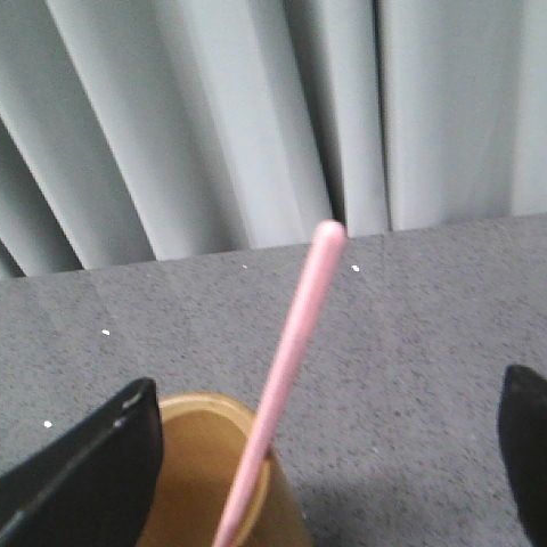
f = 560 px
Would it be a mistake to describe the pale pink chopstick near (x=327, y=244) as being to the right of the cup near (x=206, y=426) in this photo?
No.

Suppose the cup near (x=206, y=426) and the pale pink chopstick near (x=327, y=244) swapped spots. In the image, which side of the cup near (x=206, y=426) would the pale pink chopstick near (x=327, y=244) then be on: right or left?
Left.

